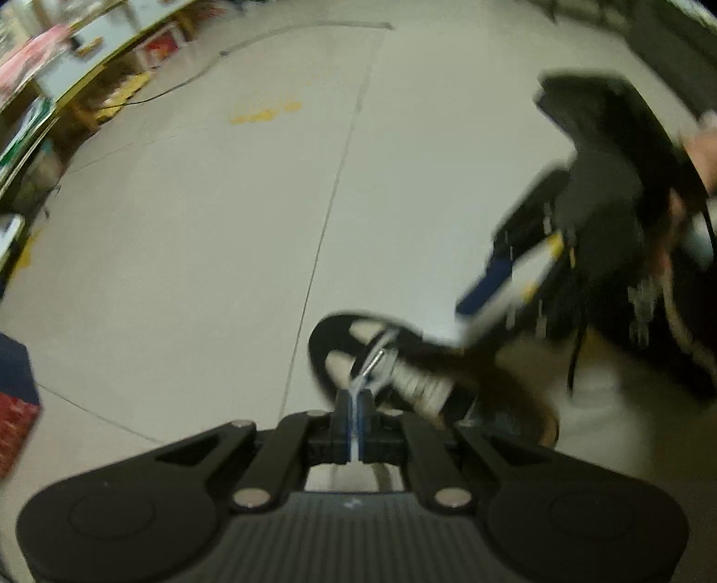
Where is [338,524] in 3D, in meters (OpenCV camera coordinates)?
(-0.003, 0.041, 0.050)

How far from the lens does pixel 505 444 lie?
7.9 centimetres

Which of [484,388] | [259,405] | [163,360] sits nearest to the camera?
[484,388]

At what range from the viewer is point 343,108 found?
58.1 cm

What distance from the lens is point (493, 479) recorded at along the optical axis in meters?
0.06

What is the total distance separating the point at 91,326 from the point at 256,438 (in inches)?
20.43

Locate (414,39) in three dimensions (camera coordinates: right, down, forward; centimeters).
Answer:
(15.3, -68.7, 74.3)

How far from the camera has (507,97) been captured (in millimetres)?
558

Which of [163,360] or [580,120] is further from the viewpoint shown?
[163,360]

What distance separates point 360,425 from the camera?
10.7 cm

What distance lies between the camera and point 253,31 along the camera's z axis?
100.2cm

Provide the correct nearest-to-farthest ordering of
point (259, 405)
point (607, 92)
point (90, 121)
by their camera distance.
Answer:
point (607, 92)
point (259, 405)
point (90, 121)

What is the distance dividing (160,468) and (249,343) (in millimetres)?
326

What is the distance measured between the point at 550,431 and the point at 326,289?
0.28 meters

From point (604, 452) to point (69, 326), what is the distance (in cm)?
78.1

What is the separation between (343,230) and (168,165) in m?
0.44

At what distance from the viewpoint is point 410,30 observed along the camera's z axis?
0.79 meters

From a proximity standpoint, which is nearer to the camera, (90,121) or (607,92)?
(607,92)

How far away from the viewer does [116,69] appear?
897 mm

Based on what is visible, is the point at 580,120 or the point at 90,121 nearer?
the point at 580,120

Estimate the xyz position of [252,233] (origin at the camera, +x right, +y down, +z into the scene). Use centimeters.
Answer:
(-14.6, -8.1, 45.4)

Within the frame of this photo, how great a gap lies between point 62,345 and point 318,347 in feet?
1.57

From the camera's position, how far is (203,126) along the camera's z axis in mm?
643
